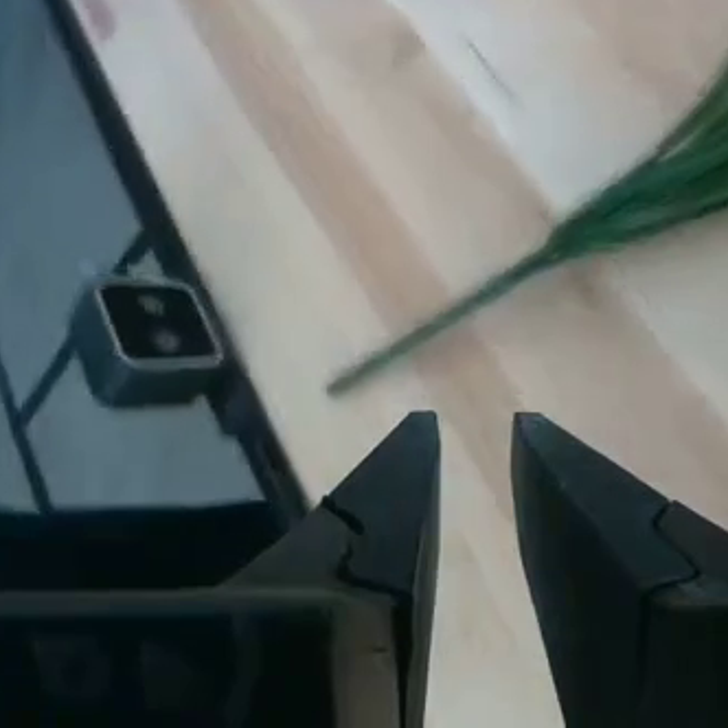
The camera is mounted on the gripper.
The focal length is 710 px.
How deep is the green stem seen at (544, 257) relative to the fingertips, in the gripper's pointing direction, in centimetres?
Roughly 10.7 centimetres ahead of the tips.
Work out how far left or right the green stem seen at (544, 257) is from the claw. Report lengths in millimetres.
Something like 25 millimetres to the right.
